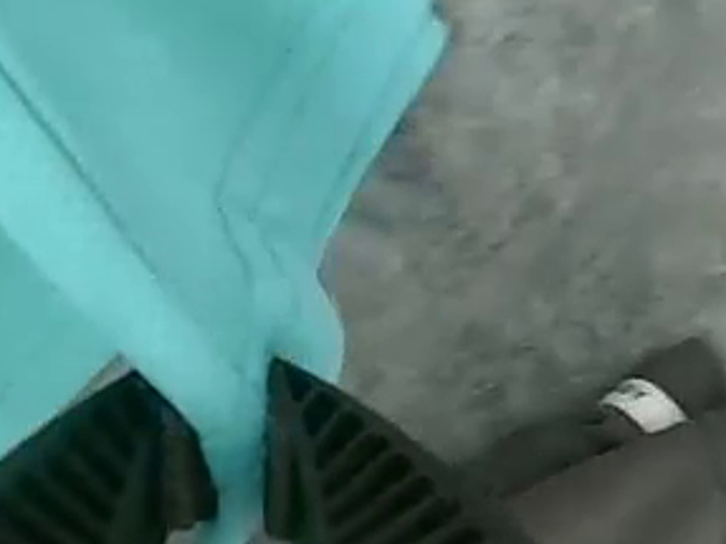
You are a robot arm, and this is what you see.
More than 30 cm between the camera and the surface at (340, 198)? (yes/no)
no
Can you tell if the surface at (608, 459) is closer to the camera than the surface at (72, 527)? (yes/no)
no
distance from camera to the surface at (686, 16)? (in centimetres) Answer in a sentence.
The distance between the camera and the surface at (686, 16) comes out to 25.8 cm.
